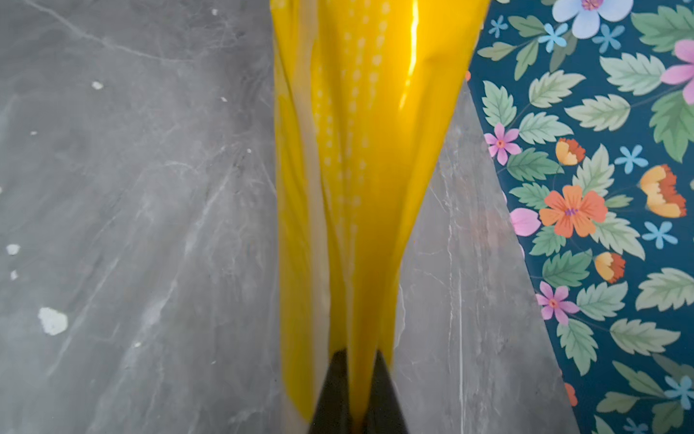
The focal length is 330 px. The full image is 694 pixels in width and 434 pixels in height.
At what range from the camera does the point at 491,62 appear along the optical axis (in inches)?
19.90

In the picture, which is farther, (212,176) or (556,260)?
(556,260)

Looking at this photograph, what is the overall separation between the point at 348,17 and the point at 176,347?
0.19 meters

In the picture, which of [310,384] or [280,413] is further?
[280,413]

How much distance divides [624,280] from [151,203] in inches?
22.12

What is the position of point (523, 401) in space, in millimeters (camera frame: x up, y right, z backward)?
(-206, 213, -410)

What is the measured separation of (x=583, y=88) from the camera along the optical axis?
1.413 ft

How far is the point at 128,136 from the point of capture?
19.2 centimetres

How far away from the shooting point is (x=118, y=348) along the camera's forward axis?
0.17 meters

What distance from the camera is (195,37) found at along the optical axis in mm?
228

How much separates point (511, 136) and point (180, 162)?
0.48 m

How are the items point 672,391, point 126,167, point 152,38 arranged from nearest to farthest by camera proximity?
point 126,167
point 152,38
point 672,391

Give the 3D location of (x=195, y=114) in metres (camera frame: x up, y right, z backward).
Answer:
(0.067, -0.104, -0.219)

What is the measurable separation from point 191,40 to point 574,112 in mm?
489

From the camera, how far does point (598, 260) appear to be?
1.517 ft

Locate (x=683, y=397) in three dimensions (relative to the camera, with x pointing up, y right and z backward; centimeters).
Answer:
(-21.4, 43.0, -42.9)

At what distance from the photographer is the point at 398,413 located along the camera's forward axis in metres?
0.07

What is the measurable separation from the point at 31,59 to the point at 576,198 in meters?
0.58

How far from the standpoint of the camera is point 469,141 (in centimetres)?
46.2

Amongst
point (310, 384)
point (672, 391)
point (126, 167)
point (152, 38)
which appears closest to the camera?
point (310, 384)

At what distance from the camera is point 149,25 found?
0.21 metres

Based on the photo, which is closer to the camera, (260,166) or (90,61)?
(90,61)
